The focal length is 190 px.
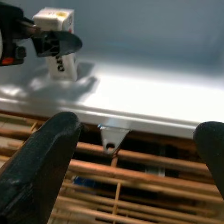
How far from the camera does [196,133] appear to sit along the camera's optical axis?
0.097 m

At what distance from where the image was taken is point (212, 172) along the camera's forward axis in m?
0.085

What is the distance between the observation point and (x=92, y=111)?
0.257 metres

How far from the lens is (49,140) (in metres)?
0.070

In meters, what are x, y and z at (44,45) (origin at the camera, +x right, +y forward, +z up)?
(-0.075, 0.211, 0.073)

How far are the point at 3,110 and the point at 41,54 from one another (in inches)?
5.10

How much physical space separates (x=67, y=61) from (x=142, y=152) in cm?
16.9

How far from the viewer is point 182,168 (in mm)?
227

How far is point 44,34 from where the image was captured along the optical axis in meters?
0.208

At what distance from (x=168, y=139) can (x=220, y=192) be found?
179 millimetres

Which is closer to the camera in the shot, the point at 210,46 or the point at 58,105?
the point at 58,105

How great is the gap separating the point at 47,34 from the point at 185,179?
235 millimetres

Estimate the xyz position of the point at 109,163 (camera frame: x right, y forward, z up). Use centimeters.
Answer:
(-0.4, 25.2, -6.9)

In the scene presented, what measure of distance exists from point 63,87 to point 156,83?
5.48 inches

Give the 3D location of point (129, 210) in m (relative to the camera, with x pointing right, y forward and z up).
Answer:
(0.037, 0.383, -0.200)

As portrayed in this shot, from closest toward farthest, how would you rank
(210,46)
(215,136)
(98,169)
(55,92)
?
(215,136) → (98,169) → (55,92) → (210,46)

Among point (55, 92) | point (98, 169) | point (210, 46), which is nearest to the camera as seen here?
point (98, 169)

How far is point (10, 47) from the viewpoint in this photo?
196 mm

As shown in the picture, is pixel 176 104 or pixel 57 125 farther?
pixel 176 104

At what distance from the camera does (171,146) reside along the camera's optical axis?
258 millimetres

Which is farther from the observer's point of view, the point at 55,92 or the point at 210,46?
the point at 210,46

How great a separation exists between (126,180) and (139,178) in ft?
0.052

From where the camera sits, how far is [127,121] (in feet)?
0.823
